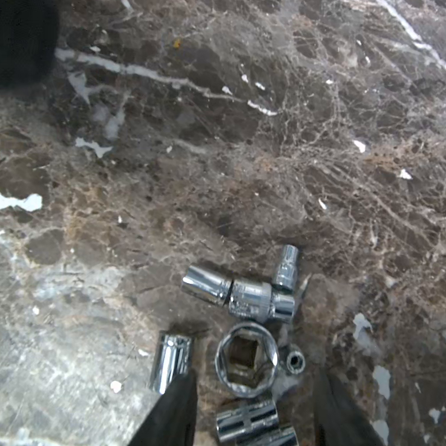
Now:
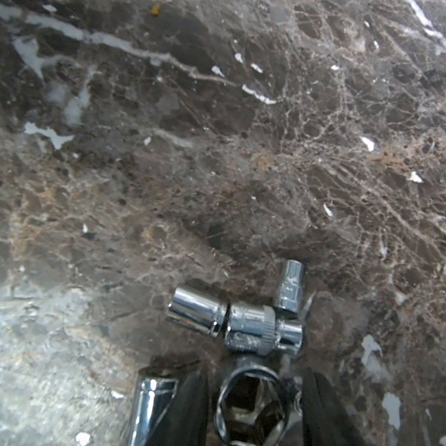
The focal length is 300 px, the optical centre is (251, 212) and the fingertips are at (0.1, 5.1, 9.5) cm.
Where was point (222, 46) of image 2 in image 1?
[230, 70]
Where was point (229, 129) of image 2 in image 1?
[236, 138]
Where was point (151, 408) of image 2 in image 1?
[168, 358]
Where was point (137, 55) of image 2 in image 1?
[162, 81]
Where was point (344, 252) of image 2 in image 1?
[337, 240]
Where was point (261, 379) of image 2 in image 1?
[258, 338]
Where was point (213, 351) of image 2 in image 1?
[221, 321]
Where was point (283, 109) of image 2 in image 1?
[283, 119]
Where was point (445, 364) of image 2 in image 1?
[434, 343]
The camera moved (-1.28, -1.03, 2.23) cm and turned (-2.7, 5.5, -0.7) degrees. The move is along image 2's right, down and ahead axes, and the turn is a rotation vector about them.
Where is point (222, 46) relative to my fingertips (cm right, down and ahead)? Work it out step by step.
Same point in image 1: (230, 70)
Lens distortion: small
Corrected for the turn = (230, 70) rotated by (2.7, -5.5, 0.7) degrees = (202, 50)
Parallax in x = 202 - 222 = -20 px
Pixels from centre = 202 - 251 = -49 px
Depth = (focal length * move right - pixels from centre * move ahead) / parallax = (300 * (-1.28) - (-49) * 2.23) / (-20) = (-384 - (-109.27)) / (-20) = -274.73 / (-20) = 13.7 cm
Right of the camera ≈ -1.3 cm
Down from the camera ≈ -7.0 cm
Offset = (right, down, depth) - fingertips = (-1.3, -7.0, 13.7) - (0.1, 5.1, 9.5) = (-1.4, -12.1, 4.2) cm
Between the fingers? no
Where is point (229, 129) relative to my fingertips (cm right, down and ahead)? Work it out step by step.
Same point in image 1: (236, 138)
Lens distortion: small
Corrected for the turn = (236, 138) rotated by (2.7, -5.5, 0.7) degrees = (208, 122)
Parallax in x = 208 - 229 = -21 px
Pixels from centre = 208 - 251 = -43 px
Depth = (focal length * move right - pixels from centre * move ahead) / parallax = (300 * (-1.28) - (-43) * 2.23) / (-21) = (-384 - (-95.89)) / (-21) = -288.11 / (-21) = 13.7 cm
Right of the camera ≈ -1.0 cm
Down from the camera ≈ -3.5 cm
Offset = (right, down, depth) - fingertips = (-1.0, -3.5, 13.7) - (0.1, 5.1, 9.5) = (-1.1, -8.6, 4.2) cm
Between the fingers? no
